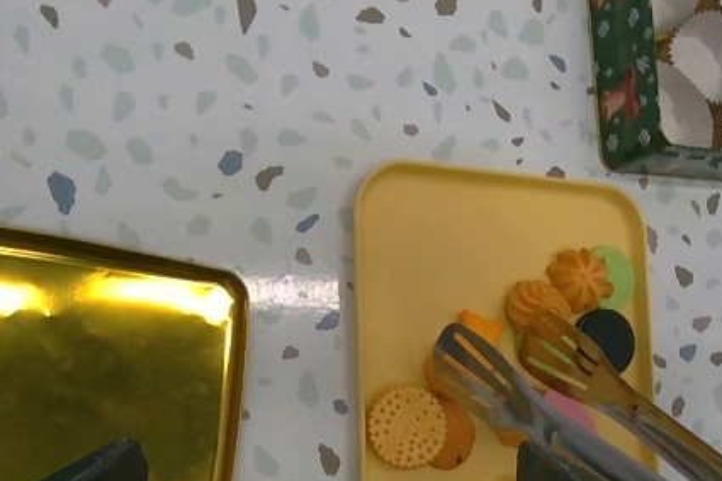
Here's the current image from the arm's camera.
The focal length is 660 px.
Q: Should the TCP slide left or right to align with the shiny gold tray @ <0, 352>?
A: Left
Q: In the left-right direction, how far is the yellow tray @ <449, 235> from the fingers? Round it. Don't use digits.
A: Right by six centimetres
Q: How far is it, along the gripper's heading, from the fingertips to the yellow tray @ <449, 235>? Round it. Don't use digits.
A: Twenty-four centimetres
